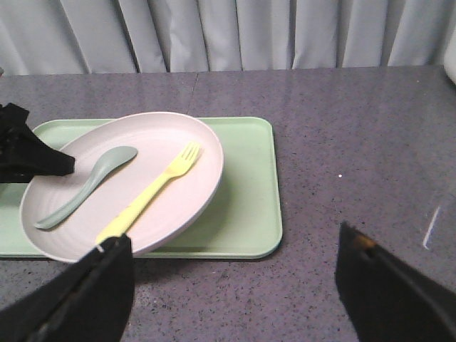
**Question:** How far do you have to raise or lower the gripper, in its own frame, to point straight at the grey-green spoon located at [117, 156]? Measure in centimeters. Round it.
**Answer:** down by 9 centimeters

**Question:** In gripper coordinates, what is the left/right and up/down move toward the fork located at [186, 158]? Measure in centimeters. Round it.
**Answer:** left by 6 centimeters / down by 9 centimeters

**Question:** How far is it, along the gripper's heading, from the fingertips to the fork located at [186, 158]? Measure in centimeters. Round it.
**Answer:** approximately 34 centimeters

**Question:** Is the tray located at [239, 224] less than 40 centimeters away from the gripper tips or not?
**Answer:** yes

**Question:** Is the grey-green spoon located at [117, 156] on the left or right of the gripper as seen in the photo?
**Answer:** left

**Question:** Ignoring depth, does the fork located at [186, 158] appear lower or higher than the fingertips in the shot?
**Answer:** higher

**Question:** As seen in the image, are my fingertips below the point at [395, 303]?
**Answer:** no

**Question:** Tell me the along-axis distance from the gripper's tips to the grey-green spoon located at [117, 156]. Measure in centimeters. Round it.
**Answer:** approximately 36 centimeters

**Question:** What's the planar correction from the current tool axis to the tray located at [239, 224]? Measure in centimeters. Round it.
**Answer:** right by 1 centimeter / down by 14 centimeters

